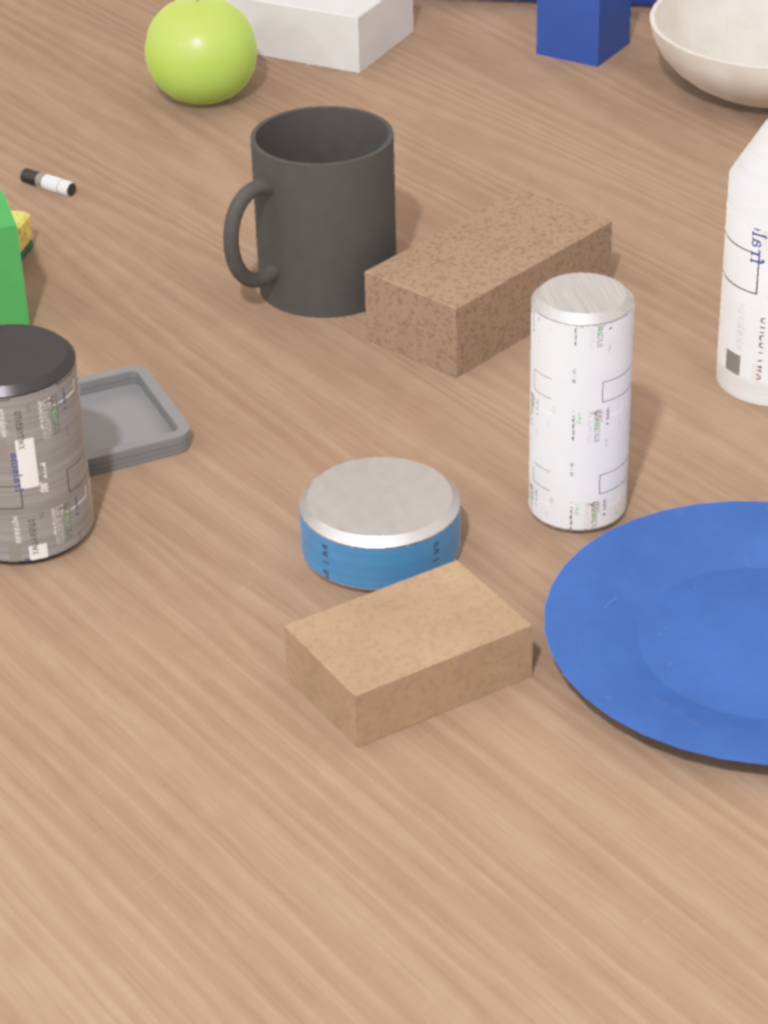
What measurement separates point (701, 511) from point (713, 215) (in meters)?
0.386

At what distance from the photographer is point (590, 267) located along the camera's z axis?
1447 millimetres

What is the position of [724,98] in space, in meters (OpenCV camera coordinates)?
(0.249, -0.303, 1.684)

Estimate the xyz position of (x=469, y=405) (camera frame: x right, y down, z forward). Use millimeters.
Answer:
(50, -63, 1356)

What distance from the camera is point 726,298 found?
52.54 inches

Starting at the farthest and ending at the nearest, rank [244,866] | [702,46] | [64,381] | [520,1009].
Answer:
1. [702,46]
2. [64,381]
3. [244,866]
4. [520,1009]

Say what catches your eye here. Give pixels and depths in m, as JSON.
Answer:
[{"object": "battery", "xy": [48, 182], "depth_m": 1.605}, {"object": "tray", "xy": [129, 420], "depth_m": 1.344}]

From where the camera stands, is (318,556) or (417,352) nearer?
(318,556)

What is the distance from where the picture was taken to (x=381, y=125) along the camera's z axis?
1.445 metres

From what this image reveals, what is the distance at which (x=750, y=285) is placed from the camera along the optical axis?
131.1cm

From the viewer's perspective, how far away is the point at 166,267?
1.511 meters

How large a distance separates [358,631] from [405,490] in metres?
0.123

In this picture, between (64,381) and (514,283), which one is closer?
(64,381)

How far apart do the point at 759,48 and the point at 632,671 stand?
803mm

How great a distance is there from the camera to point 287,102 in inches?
68.15

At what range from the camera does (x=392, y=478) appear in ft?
4.023

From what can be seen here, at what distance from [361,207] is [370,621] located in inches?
14.84

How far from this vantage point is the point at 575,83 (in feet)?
5.735
